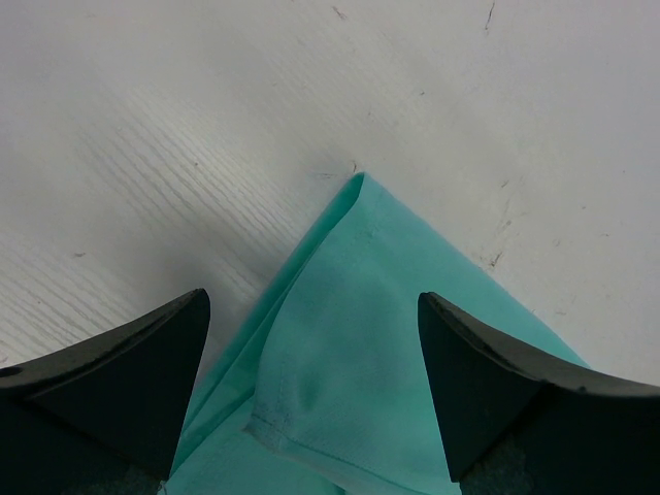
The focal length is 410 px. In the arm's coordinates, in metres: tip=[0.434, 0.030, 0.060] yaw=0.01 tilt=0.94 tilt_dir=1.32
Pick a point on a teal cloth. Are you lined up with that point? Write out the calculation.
Teal cloth: at (315, 404)
Where the gripper would land if it went straight down: (289, 289)
Offset right in the image: about 0.012 m
Offset up in the image: about -0.054 m
Image right, in the arm's axes = (cos(yaw), sin(yaw)) = (cos(0.01), sin(0.01)) = (1.000, 0.010)
Image up, in the arm's axes = (-sin(yaw), cos(yaw)) = (-0.010, 1.000)
Move = offset right * image right + offset up * image up = 0.012 * (1.000, 0.010) + (-0.054) * (-0.010, 1.000) = (0.013, -0.054) m
Target = tip + move = (0.434, 0.030) + (0.013, -0.054) = (0.447, -0.024) m
Distance to move = sqrt(0.013^2 + (-0.054)^2) = 0.056 m
Lined up (within 0.02 m)? 0.056 >= 0.02, so no
